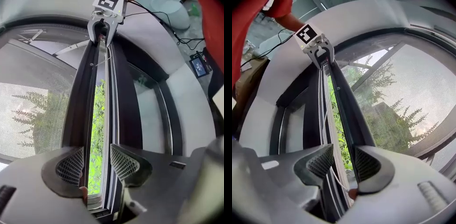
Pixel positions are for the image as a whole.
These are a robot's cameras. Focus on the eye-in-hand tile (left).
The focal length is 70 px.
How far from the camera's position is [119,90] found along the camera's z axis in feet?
0.56

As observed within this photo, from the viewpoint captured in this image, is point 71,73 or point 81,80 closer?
point 81,80

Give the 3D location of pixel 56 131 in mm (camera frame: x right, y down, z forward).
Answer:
(-306, 114, 324)

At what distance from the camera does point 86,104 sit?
110 mm

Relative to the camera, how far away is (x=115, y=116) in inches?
5.99

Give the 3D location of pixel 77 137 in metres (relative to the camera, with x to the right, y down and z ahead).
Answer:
(-0.049, 0.037, 0.094)

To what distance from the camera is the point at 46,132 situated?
0.917 feet

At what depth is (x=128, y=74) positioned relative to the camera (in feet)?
0.79

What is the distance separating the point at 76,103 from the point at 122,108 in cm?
9.8

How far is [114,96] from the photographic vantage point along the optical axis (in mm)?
170

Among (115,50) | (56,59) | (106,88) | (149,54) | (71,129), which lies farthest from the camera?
(149,54)

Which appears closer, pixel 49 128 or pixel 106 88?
pixel 106 88

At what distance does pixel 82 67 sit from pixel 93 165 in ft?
2.04

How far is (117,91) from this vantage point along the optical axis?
6.59 inches

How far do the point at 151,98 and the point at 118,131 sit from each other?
719 millimetres

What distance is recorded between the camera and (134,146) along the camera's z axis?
0.15 m

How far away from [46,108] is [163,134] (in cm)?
91.5

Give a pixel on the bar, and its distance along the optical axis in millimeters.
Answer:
(85, 106), 109 millimeters
